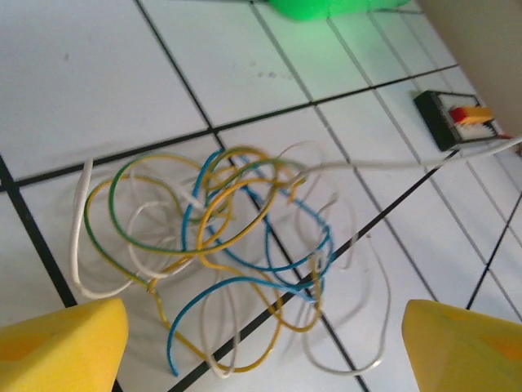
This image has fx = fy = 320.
To reach the small black box seen at (456, 118), the hand has to go right.
Measured from the camera, the small black box seen at (456, 118) is 34.9 cm away.
